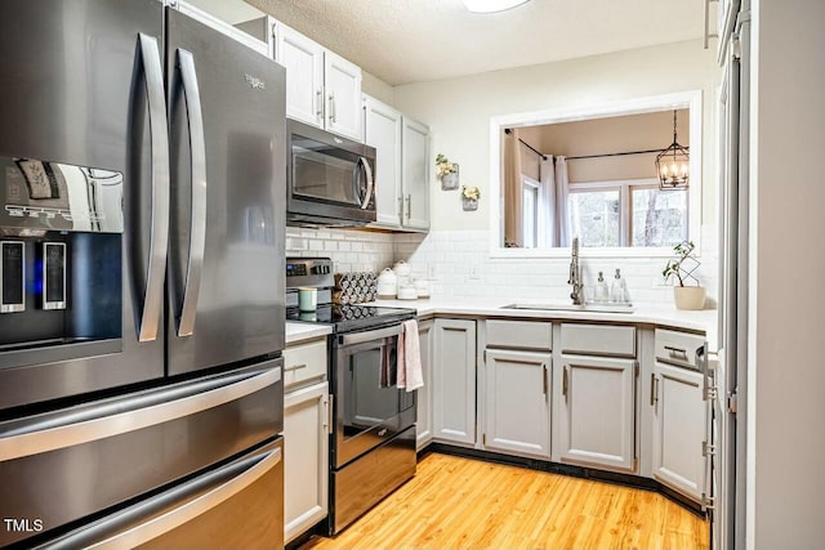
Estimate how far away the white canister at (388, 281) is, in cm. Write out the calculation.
Edges: (388, 268), (386, 299)
Physical span ≈ 21.1 cm
Apparent span = √((388 - 386)² + (299 - 268)²) = 31 px
Focal length ≈ 560 px
Depth = focal length · physical span / apparent span = 560 · 21.1 / 31 = 381.2 cm
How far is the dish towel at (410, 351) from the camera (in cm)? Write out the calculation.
Edges: (404, 321), (411, 391)
Physical span ≈ 35.2 cm
Apparent span = √((411 - 404)² + (391 - 321)²) = 70 px
Depth = focal length · physical span / apparent span = 560 · 35.2 / 70 = 281.6 cm
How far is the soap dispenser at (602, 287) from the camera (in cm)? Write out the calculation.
Edges: (602, 271), (600, 304)
Physical span ≈ 20.4 cm
Apparent span = √((602 - 600)² + (304 - 271)²) = 33 px
Depth = focal length · physical span / apparent span = 560 · 20.4 / 33 = 346.2 cm
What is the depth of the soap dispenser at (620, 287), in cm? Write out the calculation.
Edges: (619, 268), (619, 305)
Physical span ≈ 22.3 cm
Apparent span = 305 - 268 = 37 px
Depth = focal length · physical span / apparent span = 560 · 22.3 / 37 = 337.5 cm
